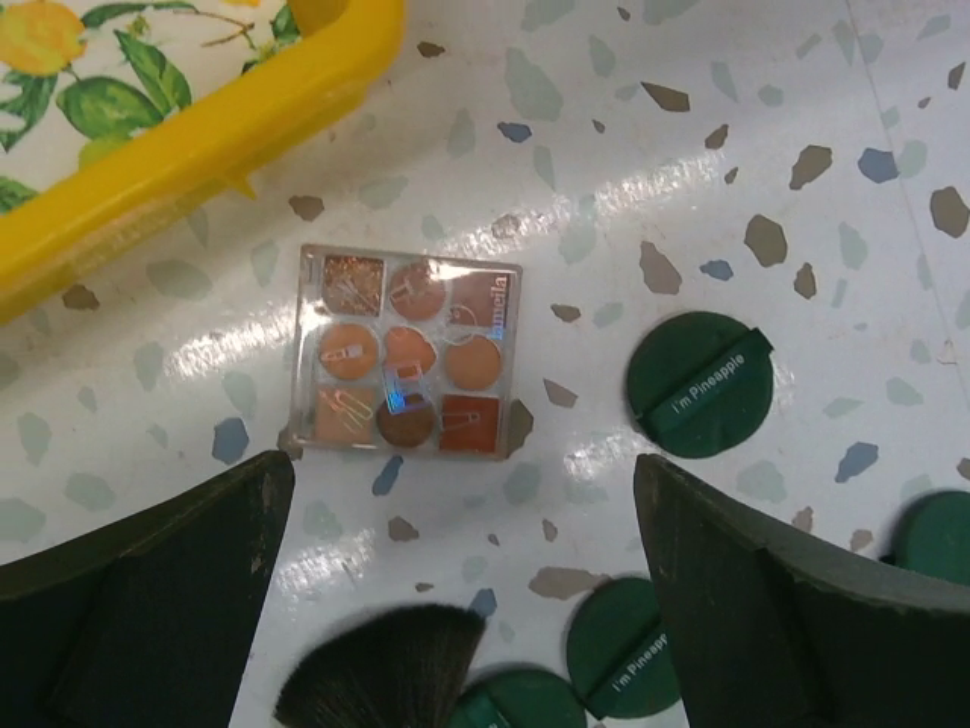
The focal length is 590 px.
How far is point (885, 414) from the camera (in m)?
0.22
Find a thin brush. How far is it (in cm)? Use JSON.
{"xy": [391, 674], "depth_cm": 19.6}
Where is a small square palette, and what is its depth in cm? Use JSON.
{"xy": [405, 337], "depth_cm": 19.4}
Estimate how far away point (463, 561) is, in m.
0.21
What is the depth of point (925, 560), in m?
0.21
